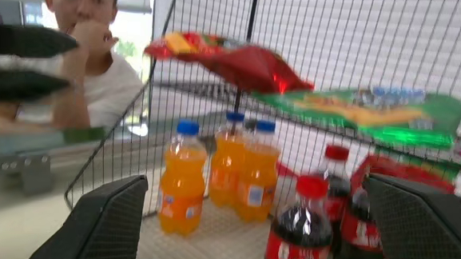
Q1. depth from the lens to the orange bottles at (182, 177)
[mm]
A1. 423

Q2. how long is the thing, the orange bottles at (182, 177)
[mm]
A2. 151

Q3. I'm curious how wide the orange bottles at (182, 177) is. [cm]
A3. 5.6

